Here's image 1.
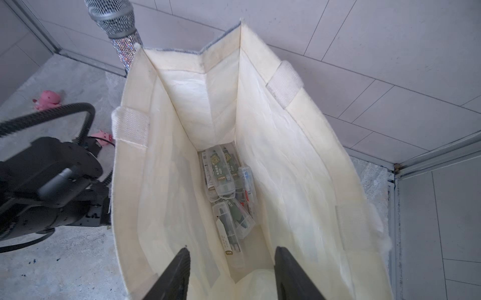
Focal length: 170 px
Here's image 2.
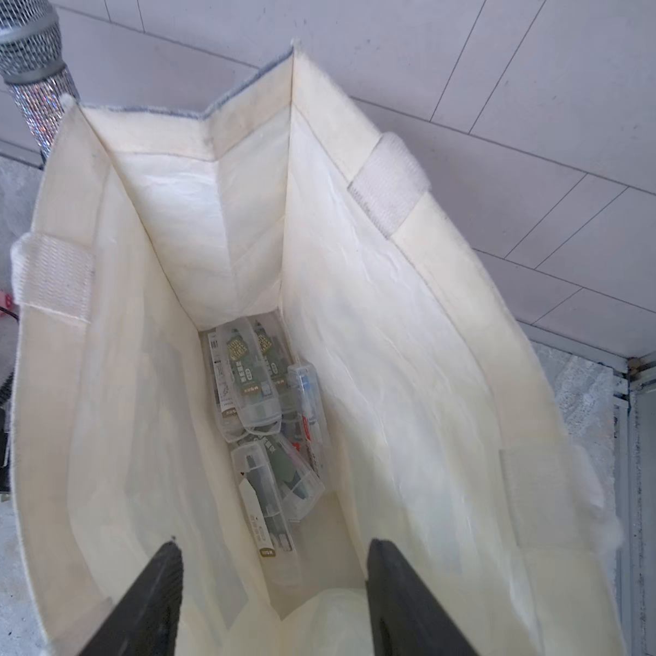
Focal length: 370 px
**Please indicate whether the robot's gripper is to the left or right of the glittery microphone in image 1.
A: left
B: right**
B

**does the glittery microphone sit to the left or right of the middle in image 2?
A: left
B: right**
A

